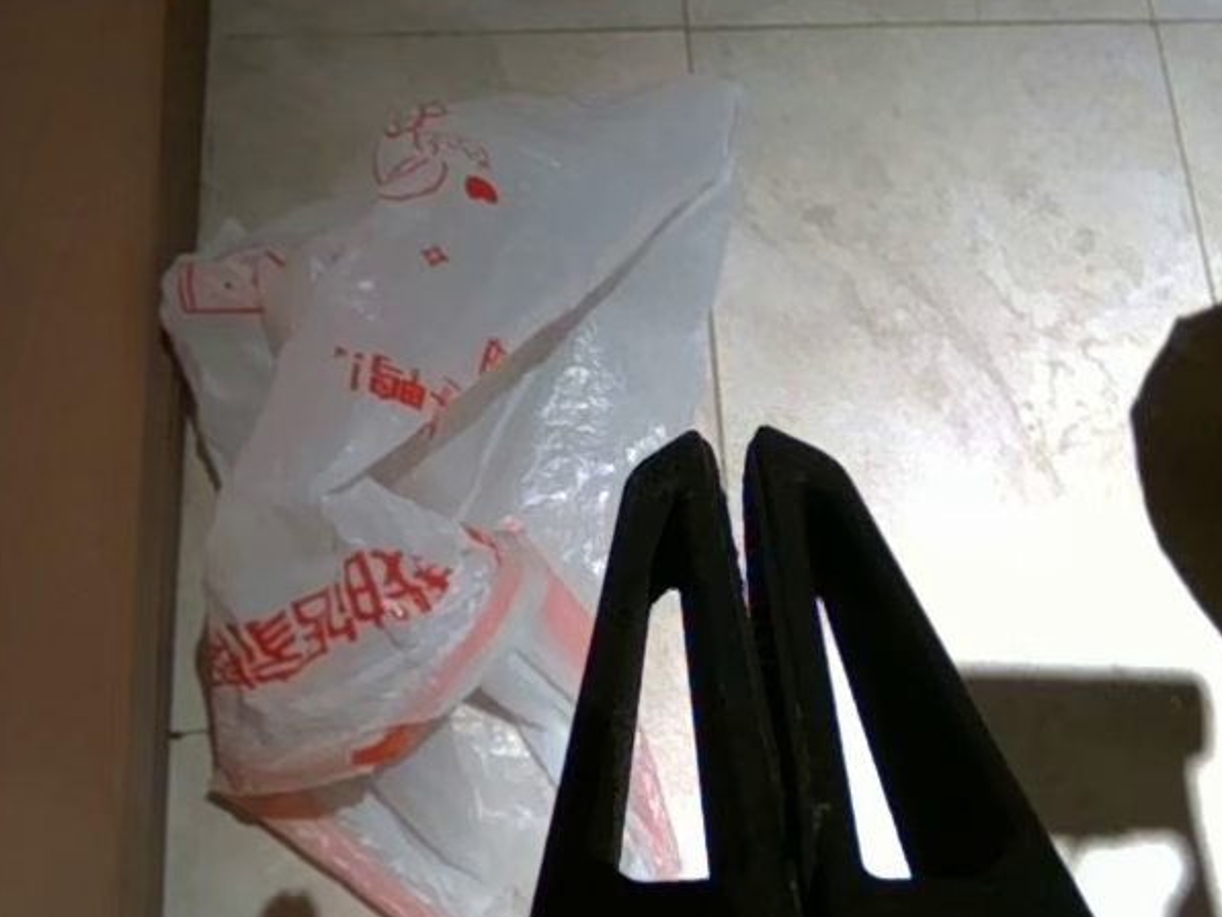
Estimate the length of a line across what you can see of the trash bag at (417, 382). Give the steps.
Real size ≈ 39.0 cm
Edge pixels: (272, 826), (510, 99)
Size in pixels = √((510 - 272)² + (826 - 99)²) = 765 px
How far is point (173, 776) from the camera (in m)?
0.746
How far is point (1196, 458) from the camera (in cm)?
85.0
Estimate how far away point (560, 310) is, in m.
0.641
